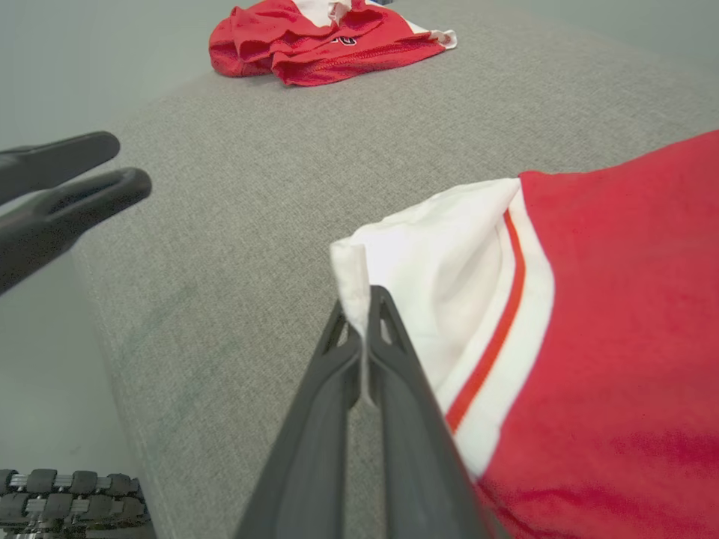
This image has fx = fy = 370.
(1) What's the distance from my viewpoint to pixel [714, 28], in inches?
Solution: 19.0
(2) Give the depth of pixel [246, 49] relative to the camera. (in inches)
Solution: 12.1
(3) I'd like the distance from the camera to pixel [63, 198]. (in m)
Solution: 0.103
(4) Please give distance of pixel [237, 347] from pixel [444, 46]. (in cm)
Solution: 30.3
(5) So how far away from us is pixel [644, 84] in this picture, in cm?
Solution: 26.6
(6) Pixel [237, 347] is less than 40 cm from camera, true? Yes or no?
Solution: Yes.
